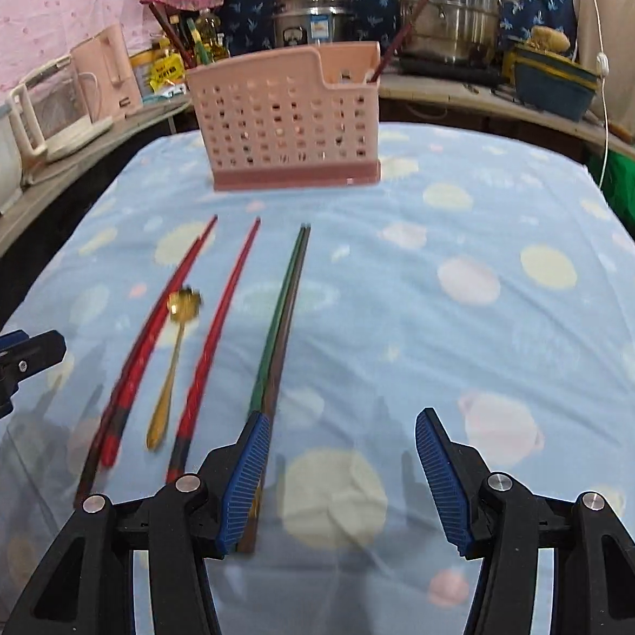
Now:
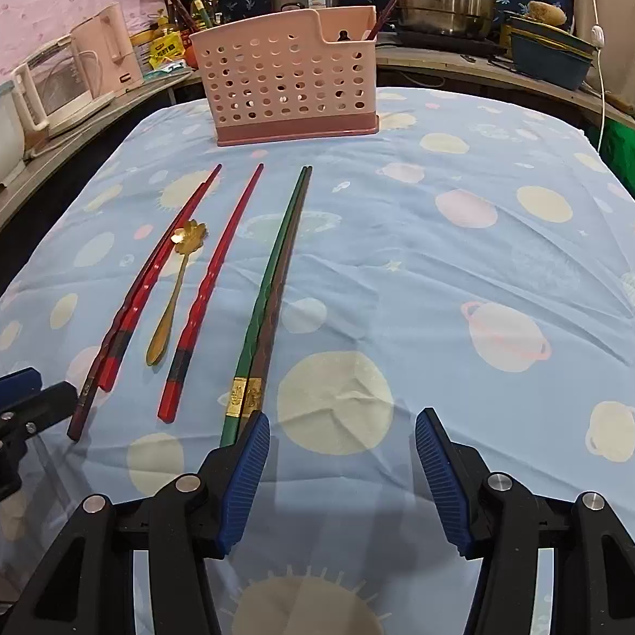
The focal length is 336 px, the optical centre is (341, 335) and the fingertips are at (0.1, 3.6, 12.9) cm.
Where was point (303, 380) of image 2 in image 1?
[300, 476]
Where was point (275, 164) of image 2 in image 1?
[273, 219]
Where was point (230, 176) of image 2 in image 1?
[226, 231]
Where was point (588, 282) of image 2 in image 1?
[588, 359]
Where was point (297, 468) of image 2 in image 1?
[296, 559]
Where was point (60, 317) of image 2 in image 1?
[57, 379]
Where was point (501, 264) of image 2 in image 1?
[501, 347]
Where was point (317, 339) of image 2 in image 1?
[315, 436]
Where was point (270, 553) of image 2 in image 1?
[272, 630]
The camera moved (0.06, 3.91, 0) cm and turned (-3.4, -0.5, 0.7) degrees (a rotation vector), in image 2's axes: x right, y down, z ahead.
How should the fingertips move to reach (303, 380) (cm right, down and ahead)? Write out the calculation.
Same point in image 1: (300, 476)
Lens distortion: too large to triangulate
Depth ~ 15.6 cm
Right of the camera = (x - centre x) * depth / focal length = (303 - 341) * 15.6 / 336 = -1.8 cm
Down from the camera = (y - centre y) * depth / focal length = (380 - 335) * 15.6 / 336 = 2.1 cm
From the fingertips = (right, down, depth) - fingertips = (-1.8, 2.1, 15.6) - (0.1, 3.6, 12.9) = (-1.9, -1.5, 2.7) cm
Between the fingers? no
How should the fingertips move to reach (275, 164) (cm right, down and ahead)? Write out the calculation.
Same point in image 1: (273, 219)
Lens distortion: too large to triangulate
Depth ~ 27.9 cm
Right of the camera ~ -6.1 cm
Down from the camera ~ -15.9 cm
From the fingertips = (right, down, depth) - fingertips = (-6.1, -15.9, 27.9) - (0.1, 3.6, 12.9) = (-6.2, -19.5, 15.0) cm
Between the fingers? no
